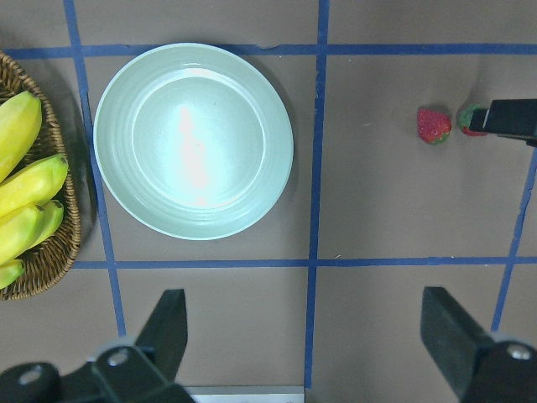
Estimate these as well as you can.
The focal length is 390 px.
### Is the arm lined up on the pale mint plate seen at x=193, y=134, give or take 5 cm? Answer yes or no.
no

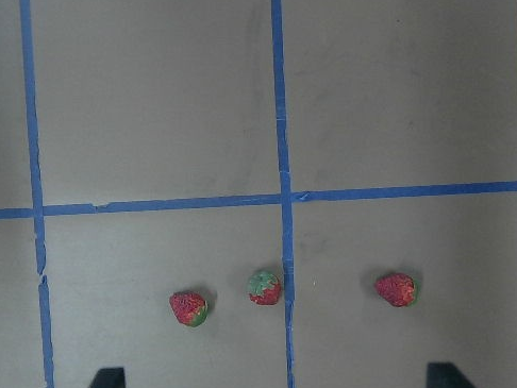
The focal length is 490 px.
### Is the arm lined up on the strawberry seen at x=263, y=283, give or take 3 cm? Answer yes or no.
no

